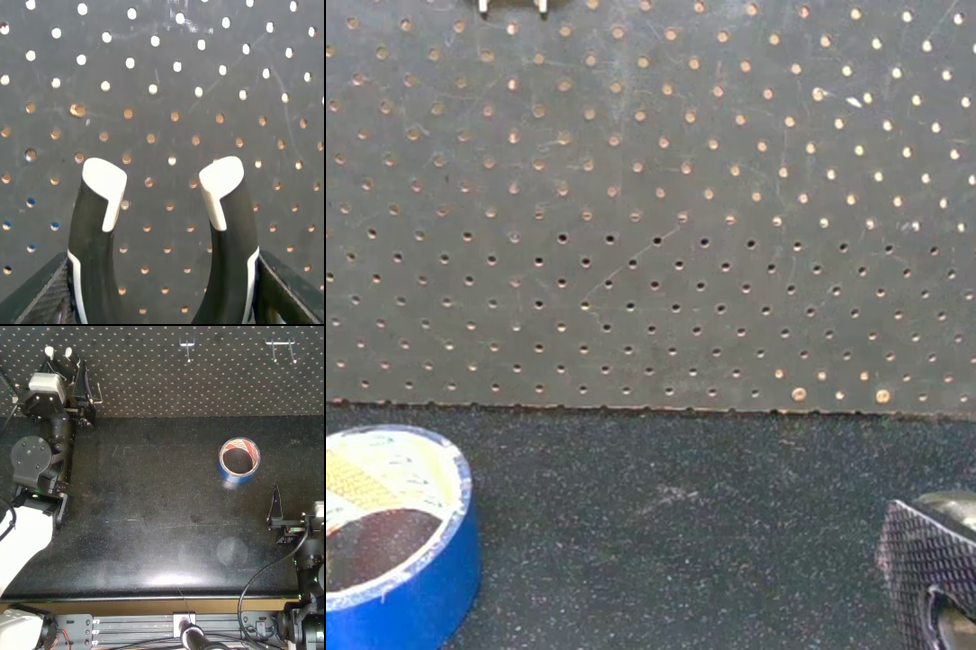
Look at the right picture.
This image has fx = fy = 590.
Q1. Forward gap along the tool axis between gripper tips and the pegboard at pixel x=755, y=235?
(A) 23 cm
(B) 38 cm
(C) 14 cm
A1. A

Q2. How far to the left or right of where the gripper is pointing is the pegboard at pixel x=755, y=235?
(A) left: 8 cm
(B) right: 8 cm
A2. B

